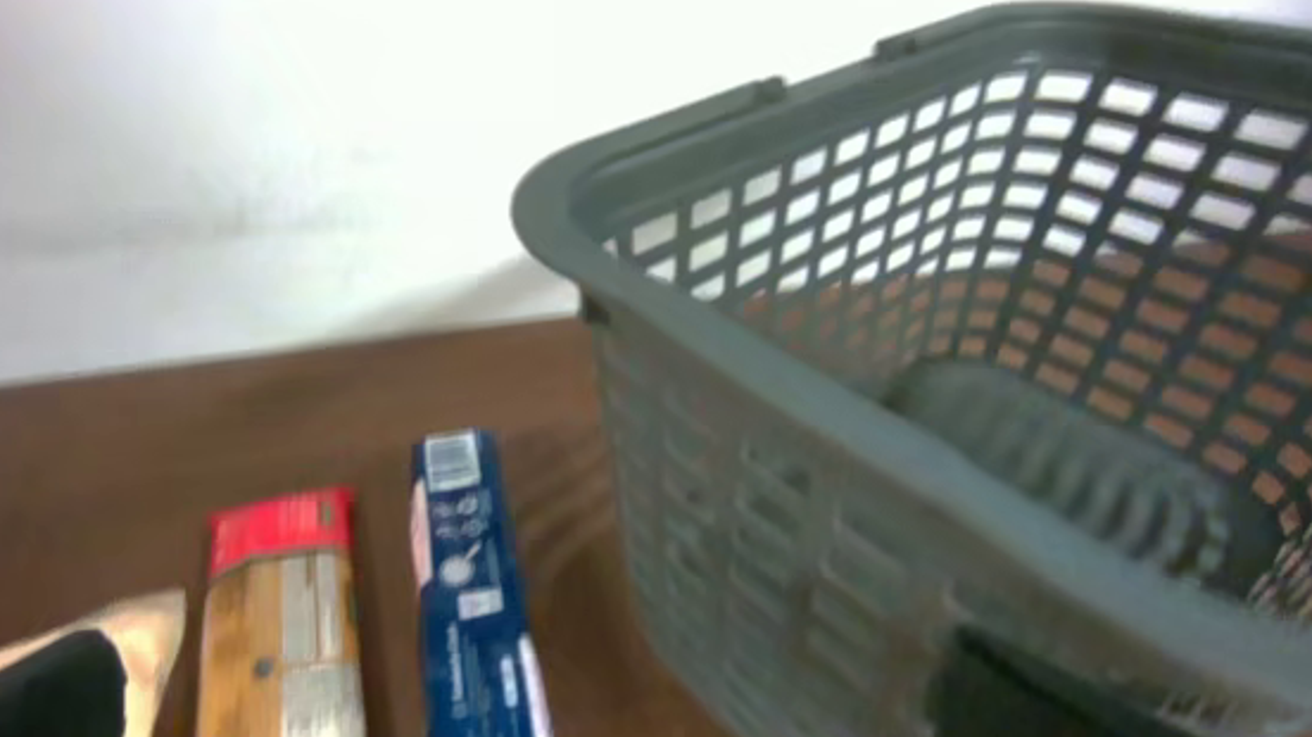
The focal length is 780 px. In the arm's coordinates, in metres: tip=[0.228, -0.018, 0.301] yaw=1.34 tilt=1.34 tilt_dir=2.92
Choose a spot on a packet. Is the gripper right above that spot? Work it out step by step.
Packet: at (281, 659)
Where the gripper would land: below the image
Gap right in the image ~ -0.163 m
Gap up in the image ~ 0.185 m
Image right, in the arm's axes = (cos(yaw), sin(yaw)) = (cos(1.34), sin(1.34)) = (0.229, 0.973)
Image up, in the arm's axes = (-sin(yaw), cos(yaw)) = (-0.973, 0.229)
Move = gap right * image right + gap up * image up = -0.163 * (0.229, 0.973) + 0.185 * (-0.973, 0.229) = (-0.217, -0.116) m
Goal = tip + move = (0.228, -0.018) + (-0.217, -0.116) = (0.011, -0.134) m
Length of the move = sqrt((-0.217)**2 + (-0.116)**2) = 0.246 m
Lined up (within 0.02 m)? 0.246 >= 0.02, so no
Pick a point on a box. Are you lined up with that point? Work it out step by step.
Box: at (483, 635)
Where the gripper would land: below the image
Gap right in the image ~ -0.045 m
Gap up in the image ~ 0.169 m
Image right, in the arm's axes = (cos(yaw), sin(yaw)) = (cos(1.34), sin(1.34)) = (0.229, 0.973)
Image up, in the arm's axes = (-sin(yaw), cos(yaw)) = (-0.973, 0.229)
Move = gap right * image right + gap up * image up = -0.045 * (0.229, 0.973) + 0.169 * (-0.973, 0.229) = (-0.175, -0.005) m
Goal = tip + move = (0.228, -0.018) + (-0.175, -0.005) = (0.053, -0.023) m
Length of the move = sqrt((-0.175)**2 + (-0.005)**2) = 0.175 m
Lined up (within 0.02 m)? 0.175 >= 0.02, so no
